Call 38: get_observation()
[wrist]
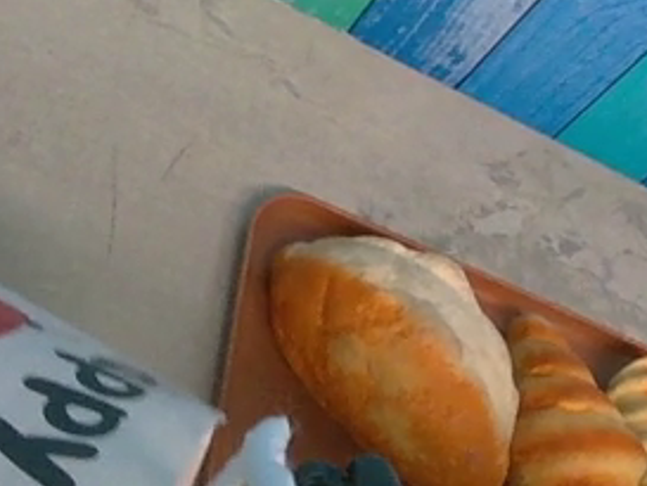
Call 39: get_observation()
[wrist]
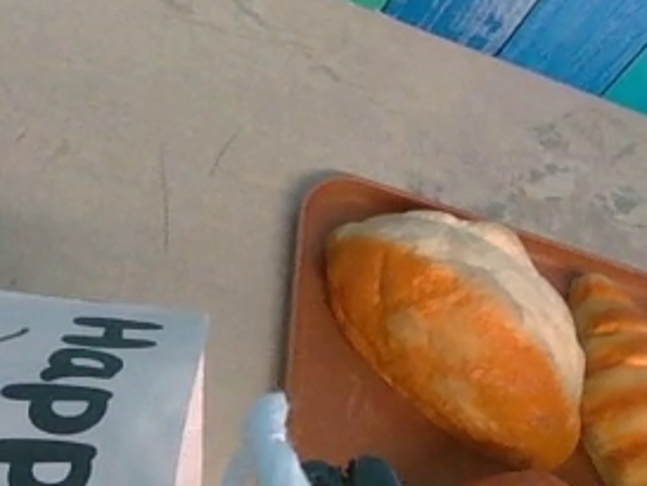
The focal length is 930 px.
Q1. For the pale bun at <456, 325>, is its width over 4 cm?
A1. yes

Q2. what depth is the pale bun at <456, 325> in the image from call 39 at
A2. roughly 41.3 cm

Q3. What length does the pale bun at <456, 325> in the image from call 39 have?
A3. roughly 14.4 cm

